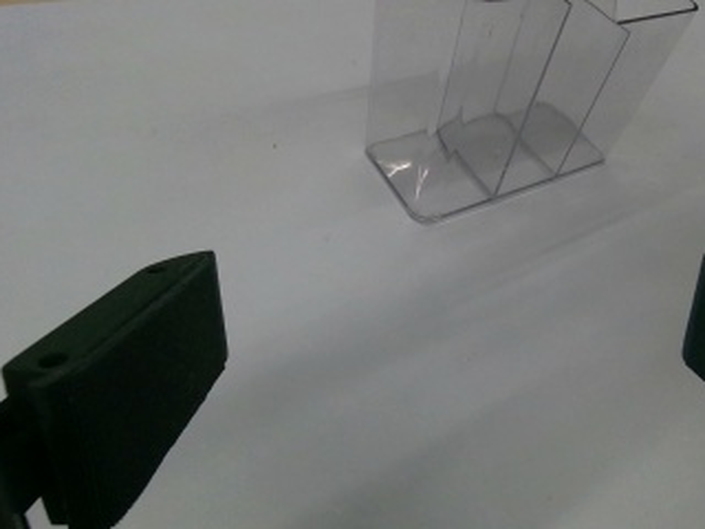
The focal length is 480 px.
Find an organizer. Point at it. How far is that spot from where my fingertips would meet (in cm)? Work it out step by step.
Where the fingertips would meet: pixel (463, 296), depth ≈ 11.4 cm
Organizer: pixel (512, 80), depth ≈ 18.1 cm
Ahead = object depth − fingertip depth = 18.1 − 11.4 = 6.7 cm
Right of the fingertips ≈ 2.4 cm
Down from the fingertips ≈ -7.7 cm
Distance = √(ahead² + right² + down²) = √(6.7² + 2.4² + (-7.7)²) = 10.5 cm
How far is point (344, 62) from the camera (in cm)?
28.7
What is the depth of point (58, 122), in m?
0.220
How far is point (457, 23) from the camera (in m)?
0.160
